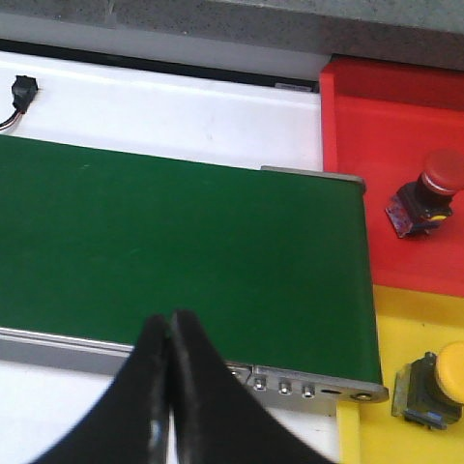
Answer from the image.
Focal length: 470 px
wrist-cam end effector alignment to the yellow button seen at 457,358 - 17 cm to the right, 10 cm down.
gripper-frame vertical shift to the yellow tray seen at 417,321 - 12 cm down.
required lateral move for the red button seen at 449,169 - Right.
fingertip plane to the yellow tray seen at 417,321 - 21 cm.
